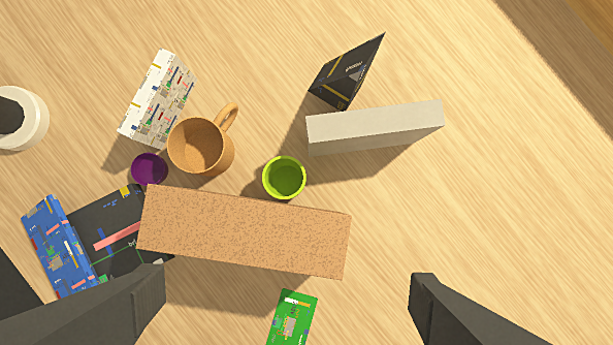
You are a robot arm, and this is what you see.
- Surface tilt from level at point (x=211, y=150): 0°
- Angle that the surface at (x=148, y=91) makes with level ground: 1°
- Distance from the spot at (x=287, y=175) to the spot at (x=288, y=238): 16.1 centimeters
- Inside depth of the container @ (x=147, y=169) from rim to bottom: 1.5 centimeters
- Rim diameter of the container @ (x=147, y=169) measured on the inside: 4.4 centimeters
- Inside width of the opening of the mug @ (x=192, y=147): 7.0 centimeters
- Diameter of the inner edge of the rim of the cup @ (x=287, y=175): 4.9 centimeters
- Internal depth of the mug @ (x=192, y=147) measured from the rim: 5.4 centimeters
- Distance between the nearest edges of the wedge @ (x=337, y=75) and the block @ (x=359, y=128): 2.6 centimeters
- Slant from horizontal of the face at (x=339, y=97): 90°
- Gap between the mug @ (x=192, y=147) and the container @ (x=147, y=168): 2.6 centimeters
